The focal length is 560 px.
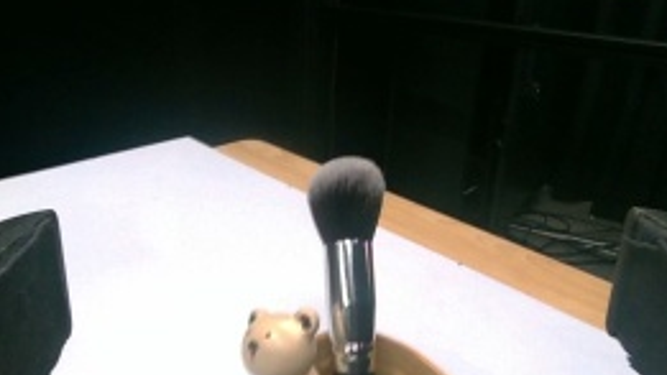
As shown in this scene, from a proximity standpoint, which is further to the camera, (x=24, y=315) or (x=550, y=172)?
(x=550, y=172)

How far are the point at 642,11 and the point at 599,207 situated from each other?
2.110ft

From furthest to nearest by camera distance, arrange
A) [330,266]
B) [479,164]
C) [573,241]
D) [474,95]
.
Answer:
[573,241] → [479,164] → [474,95] → [330,266]

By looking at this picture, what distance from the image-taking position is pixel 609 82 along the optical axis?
6.025 ft

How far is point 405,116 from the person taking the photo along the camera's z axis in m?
1.71

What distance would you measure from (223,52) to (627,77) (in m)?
1.30

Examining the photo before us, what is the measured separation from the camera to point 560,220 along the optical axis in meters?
2.02

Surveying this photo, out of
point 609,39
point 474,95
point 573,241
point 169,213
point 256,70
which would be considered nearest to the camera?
point 169,213

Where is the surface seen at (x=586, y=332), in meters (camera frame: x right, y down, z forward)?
(0.161, 0.094, 0.369)

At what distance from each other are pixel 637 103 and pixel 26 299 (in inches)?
79.04

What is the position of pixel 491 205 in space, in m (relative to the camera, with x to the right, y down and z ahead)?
(0.464, 0.053, 1.690)

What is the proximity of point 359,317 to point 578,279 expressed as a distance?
1.027 feet

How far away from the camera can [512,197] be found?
70.33 inches

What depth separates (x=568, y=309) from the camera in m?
0.42

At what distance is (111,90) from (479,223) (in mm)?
1183

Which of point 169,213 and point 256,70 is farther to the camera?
point 256,70

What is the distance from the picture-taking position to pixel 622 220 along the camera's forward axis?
6.381 feet

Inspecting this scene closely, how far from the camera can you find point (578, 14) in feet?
6.01

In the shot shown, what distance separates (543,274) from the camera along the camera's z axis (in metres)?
0.47

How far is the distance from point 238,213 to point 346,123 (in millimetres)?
1163

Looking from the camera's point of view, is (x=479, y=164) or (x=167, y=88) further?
(x=479, y=164)

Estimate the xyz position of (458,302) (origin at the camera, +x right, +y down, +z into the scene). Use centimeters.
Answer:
(8.6, 8.0, 39.3)

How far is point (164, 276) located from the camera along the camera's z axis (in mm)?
401
